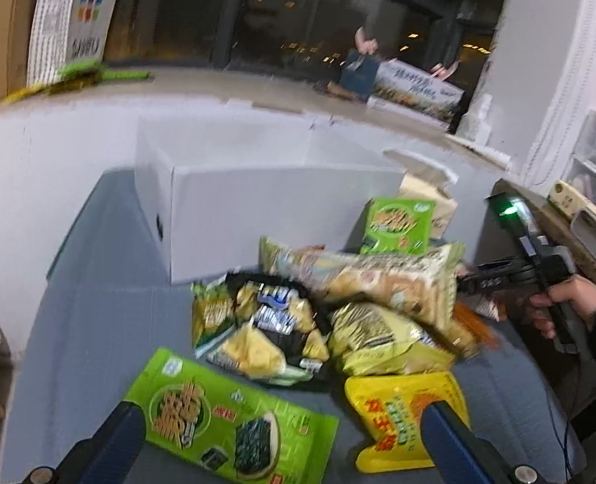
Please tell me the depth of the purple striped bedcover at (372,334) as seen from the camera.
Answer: Not in view
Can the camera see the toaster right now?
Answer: No
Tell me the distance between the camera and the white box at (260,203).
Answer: 306 mm
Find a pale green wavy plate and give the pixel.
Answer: Not in this picture
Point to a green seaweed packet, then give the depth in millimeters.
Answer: (233,428), 191 mm
